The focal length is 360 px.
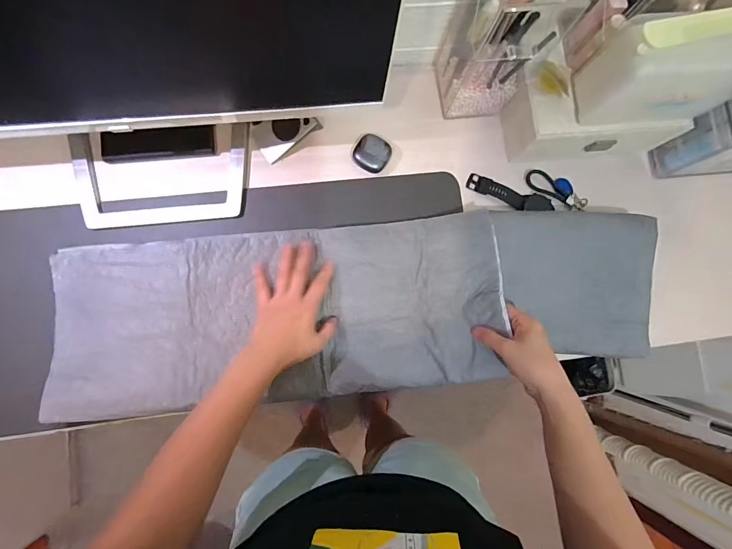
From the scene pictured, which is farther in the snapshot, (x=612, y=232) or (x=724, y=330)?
(x=724, y=330)

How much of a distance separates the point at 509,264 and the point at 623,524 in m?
0.304

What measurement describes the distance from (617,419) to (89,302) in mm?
1430

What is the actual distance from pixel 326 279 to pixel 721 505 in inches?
40.29

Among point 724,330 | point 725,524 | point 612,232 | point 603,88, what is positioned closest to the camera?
point 603,88

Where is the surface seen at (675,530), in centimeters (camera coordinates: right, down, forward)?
(83.7, 69.2, 97.9)

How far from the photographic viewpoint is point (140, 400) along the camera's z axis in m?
0.453

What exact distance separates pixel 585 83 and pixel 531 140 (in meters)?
0.087

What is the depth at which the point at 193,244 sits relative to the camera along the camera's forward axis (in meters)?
0.497

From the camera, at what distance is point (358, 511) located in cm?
41.3

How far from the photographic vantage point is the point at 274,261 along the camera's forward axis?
504 millimetres

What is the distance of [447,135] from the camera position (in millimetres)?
559

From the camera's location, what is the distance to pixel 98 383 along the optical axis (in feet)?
1.481

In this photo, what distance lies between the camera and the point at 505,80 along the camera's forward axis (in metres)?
0.502

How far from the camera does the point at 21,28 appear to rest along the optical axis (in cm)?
51.0

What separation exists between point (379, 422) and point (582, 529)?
0.700 metres

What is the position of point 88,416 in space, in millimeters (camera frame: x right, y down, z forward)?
(-337, 172, 439)

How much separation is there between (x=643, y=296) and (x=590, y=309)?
7.1cm

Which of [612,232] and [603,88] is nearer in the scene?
[603,88]

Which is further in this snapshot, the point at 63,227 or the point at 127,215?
the point at 63,227

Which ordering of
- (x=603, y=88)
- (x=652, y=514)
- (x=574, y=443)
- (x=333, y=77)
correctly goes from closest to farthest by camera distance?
(x=574, y=443)
(x=603, y=88)
(x=333, y=77)
(x=652, y=514)

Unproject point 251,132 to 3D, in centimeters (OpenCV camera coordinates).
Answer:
(-16.9, -20.9, 53.3)

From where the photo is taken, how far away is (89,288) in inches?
18.76
